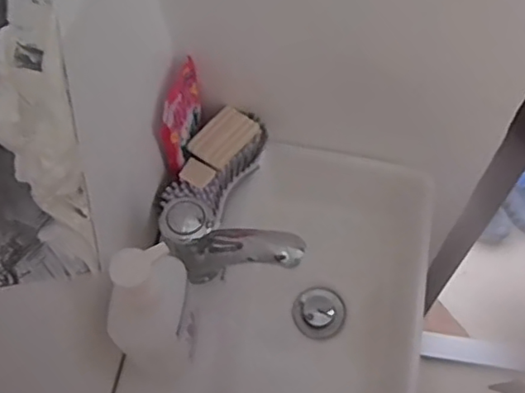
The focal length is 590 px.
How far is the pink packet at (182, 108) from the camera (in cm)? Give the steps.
Edge pixels: (190, 56), (171, 175)
Physical size: about 12.9 cm
Apparent size = sqrt((190 - 171)^2 + (175 - 56)^2) = 121 px
Depth = focal length * physical size / apparent size = 590 * 12.9 / 121 = 62.9 cm
